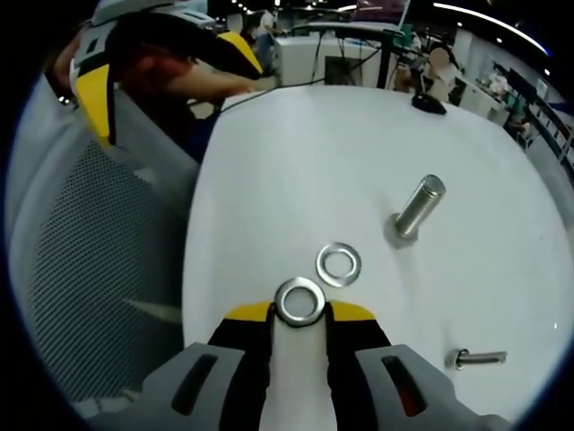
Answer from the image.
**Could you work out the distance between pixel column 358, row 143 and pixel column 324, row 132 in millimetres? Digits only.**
49

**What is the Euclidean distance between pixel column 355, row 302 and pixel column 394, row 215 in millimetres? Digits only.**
91

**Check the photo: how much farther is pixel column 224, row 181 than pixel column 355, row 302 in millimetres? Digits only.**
73

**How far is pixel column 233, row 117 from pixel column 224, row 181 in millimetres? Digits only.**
165

